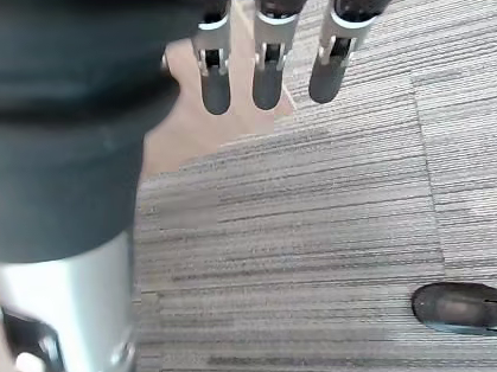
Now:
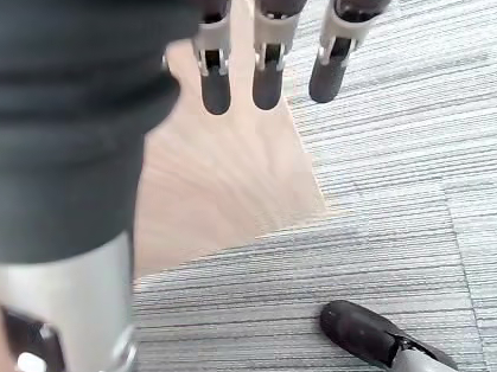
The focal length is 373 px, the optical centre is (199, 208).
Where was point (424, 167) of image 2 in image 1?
[394, 61]
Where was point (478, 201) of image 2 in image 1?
[445, 92]
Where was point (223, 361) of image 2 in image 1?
[203, 257]
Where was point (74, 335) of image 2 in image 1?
on the gripper
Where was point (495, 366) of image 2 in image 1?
[448, 245]
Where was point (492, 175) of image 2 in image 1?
[461, 65]
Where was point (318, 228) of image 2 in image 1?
[291, 130]
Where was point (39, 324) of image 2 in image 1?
on the gripper
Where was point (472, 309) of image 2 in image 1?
[431, 196]
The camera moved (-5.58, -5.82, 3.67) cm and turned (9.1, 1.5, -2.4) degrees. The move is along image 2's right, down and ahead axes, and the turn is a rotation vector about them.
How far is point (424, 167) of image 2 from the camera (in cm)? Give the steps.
Same point in image 1: (394, 61)
Lens distortion: small
Corrected for the turn = (394, 61) rotated by (-9.1, -1.5, 2.4) degrees = (378, 135)
Parallax in x = 378 − 424 = -46 px
Pixels from centre = 378 − 199 = 179 px
Depth = (focal length × move right − pixels from centre × move ahead) / parallax = (373 × (-5.58) − 179 × 3.67) / (-46) = (-2081.34 − 656.93) / (-46) = -2738.27 / (-46) = 59.5 cm
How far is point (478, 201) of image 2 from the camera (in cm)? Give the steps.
Same point in image 1: (445, 92)
Lens distortion: small
Corrected for the turn = (445, 92) rotated by (-9.1, -1.5, 2.4) degrees = (427, 165)
Parallax in x = 427 − 478 = -51 px
Pixels from centre = 427 − 199 = 228 px
Depth = (focal length × move right − pixels from centre × move ahead) / parallax = (373 × (-5.58) − 228 × 3.67) / (-51) = (-2081.34 − 836.76) / (-51) = -2918.1 / (-51) = 57.2 cm
